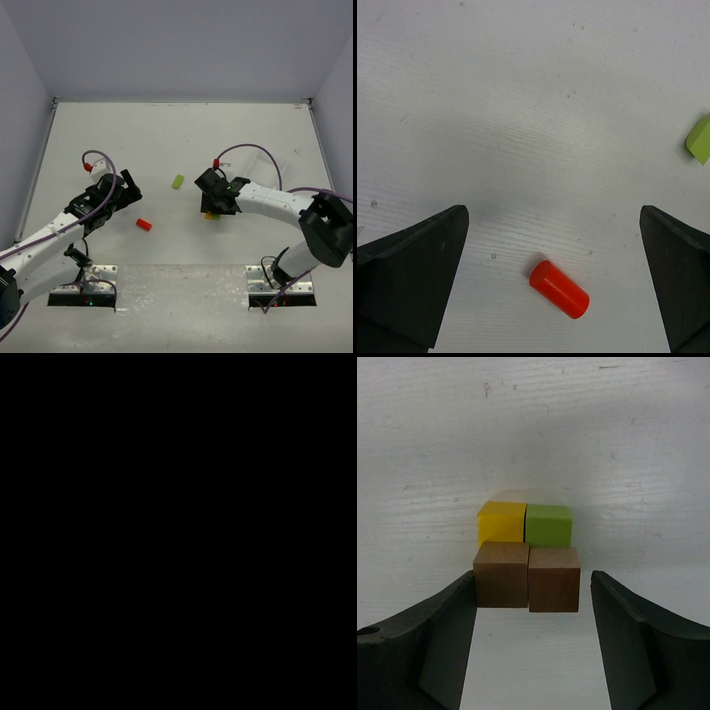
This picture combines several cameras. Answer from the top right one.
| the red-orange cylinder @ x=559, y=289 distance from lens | 22.6 cm |
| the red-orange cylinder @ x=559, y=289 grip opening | 2.3 cm |
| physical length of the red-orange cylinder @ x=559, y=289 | 5.6 cm |
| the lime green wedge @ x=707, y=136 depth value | 27.5 cm |
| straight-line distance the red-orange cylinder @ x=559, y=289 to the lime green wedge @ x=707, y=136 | 19.8 cm |
